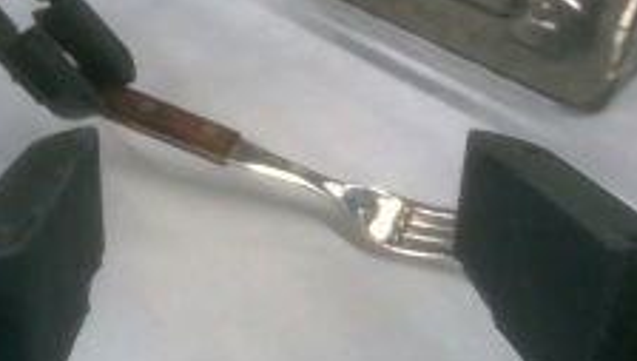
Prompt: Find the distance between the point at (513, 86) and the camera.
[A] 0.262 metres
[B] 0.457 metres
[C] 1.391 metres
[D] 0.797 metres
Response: A

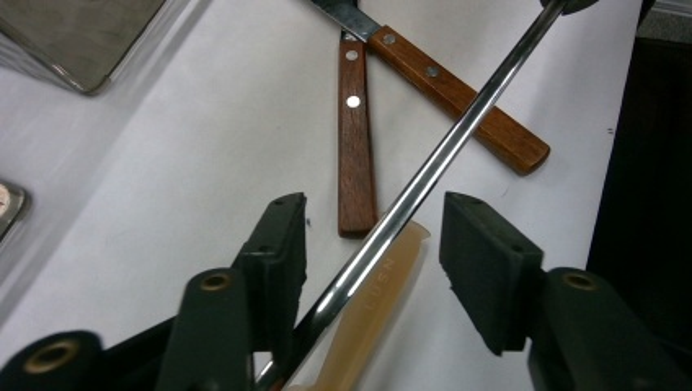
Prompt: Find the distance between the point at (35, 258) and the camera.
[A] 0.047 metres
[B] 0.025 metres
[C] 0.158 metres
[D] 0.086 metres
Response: C

